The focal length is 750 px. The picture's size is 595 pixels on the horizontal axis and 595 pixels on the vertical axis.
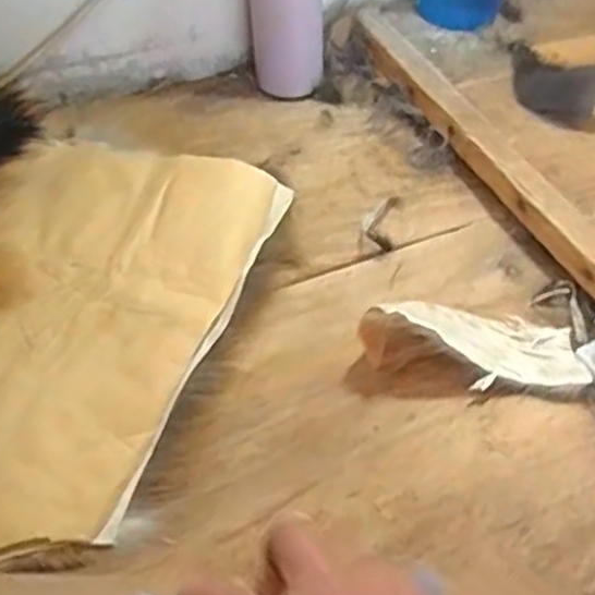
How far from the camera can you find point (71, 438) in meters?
0.455

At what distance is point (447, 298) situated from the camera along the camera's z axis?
534 mm

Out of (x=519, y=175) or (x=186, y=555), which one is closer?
(x=186, y=555)

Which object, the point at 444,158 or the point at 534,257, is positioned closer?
the point at 534,257

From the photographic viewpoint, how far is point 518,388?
47.5 cm

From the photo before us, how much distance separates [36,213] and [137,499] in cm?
24.7

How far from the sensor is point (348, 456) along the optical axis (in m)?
0.455

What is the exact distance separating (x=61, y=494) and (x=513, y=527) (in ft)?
0.803

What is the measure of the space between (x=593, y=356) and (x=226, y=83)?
0.432 meters

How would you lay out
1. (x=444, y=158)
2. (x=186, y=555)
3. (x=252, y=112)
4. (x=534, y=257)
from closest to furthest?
(x=186, y=555) < (x=534, y=257) < (x=444, y=158) < (x=252, y=112)

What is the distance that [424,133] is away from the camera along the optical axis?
0.628m

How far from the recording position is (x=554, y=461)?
0.448m

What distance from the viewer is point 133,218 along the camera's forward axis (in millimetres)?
565

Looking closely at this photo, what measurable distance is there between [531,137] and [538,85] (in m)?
0.051

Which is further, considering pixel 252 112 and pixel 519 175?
pixel 252 112

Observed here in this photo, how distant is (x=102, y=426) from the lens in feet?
1.513

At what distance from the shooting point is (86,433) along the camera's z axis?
459 millimetres

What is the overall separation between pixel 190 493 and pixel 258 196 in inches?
8.79

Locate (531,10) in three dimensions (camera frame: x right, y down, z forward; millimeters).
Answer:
(243, -299, 729)

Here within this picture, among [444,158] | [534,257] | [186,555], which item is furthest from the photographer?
[444,158]

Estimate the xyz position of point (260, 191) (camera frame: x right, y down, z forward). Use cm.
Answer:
(-2.7, -8.2, 57.3)

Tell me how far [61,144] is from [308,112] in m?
0.213

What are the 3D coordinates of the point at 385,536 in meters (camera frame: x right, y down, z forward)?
(0.049, 0.127, 0.423)
